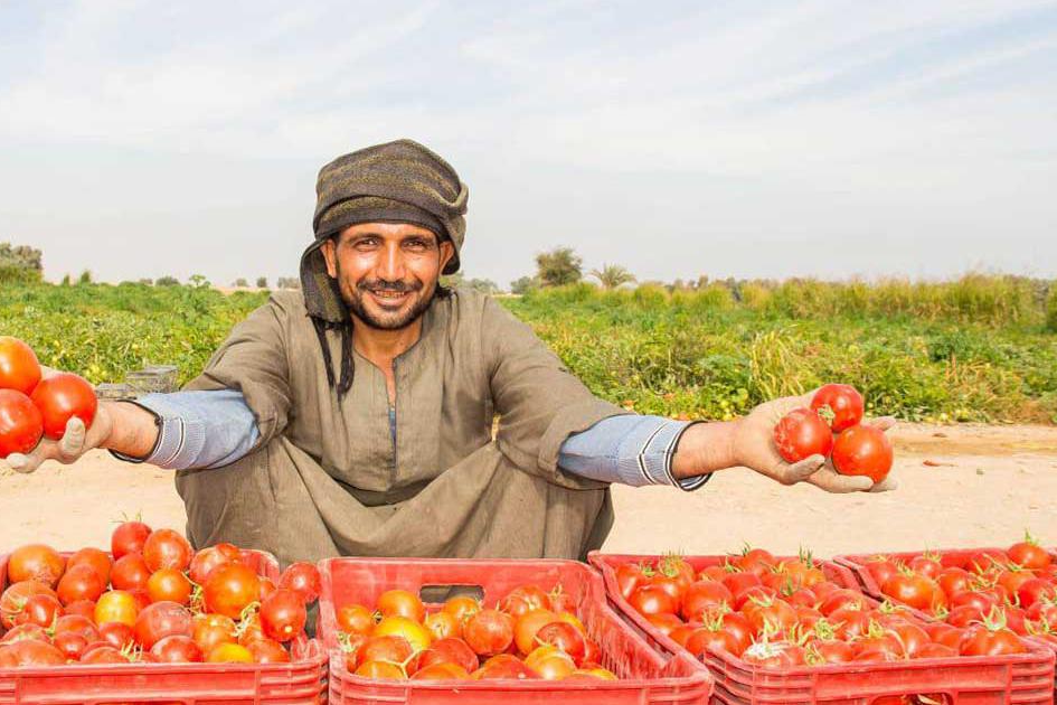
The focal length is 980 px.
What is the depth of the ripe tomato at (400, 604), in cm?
255.1
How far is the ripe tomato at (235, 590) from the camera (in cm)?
238.3
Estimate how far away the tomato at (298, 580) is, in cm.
245.7
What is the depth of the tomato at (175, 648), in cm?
210.4
